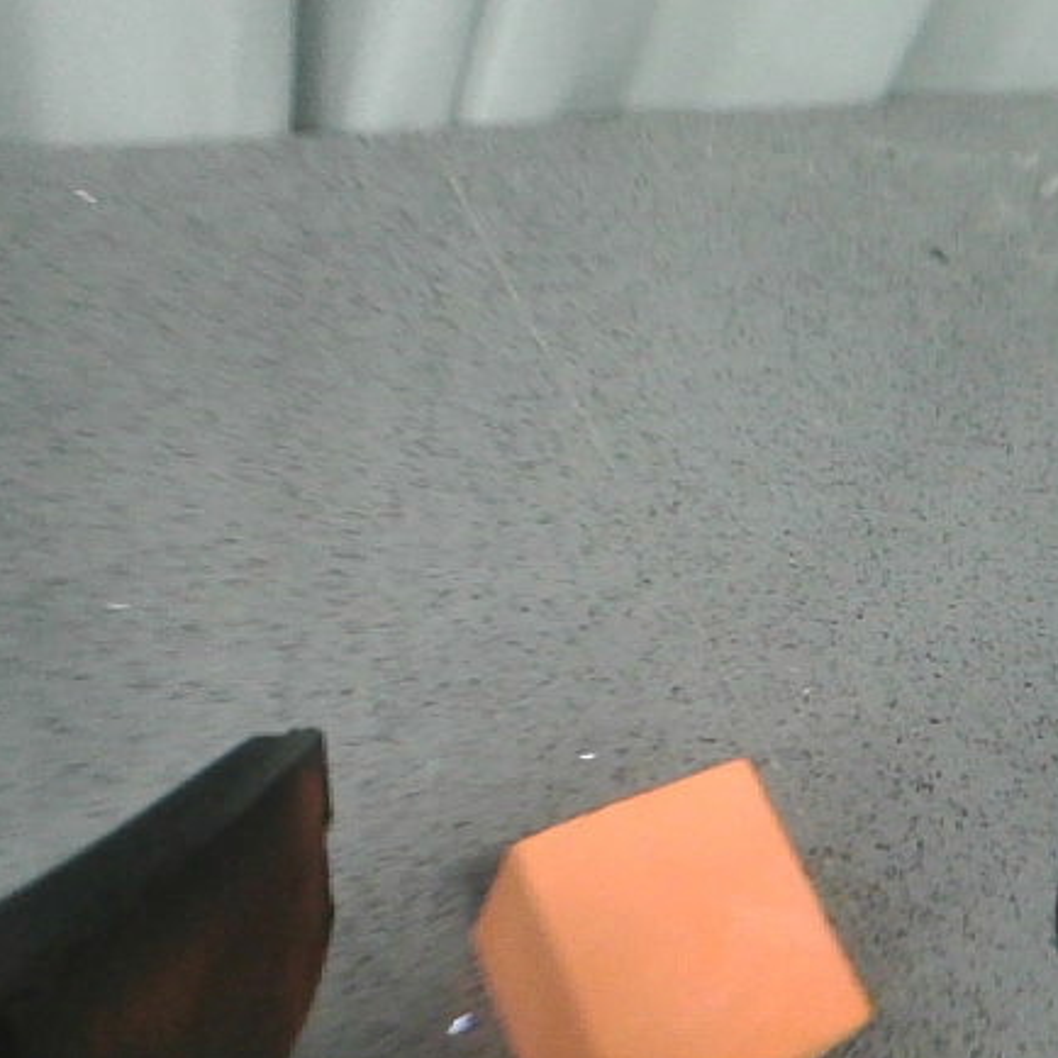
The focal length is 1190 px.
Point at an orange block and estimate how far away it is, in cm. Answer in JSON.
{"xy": [669, 971], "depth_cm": 24.3}
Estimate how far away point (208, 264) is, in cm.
40.9
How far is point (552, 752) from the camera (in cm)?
33.4
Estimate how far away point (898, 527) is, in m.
0.427
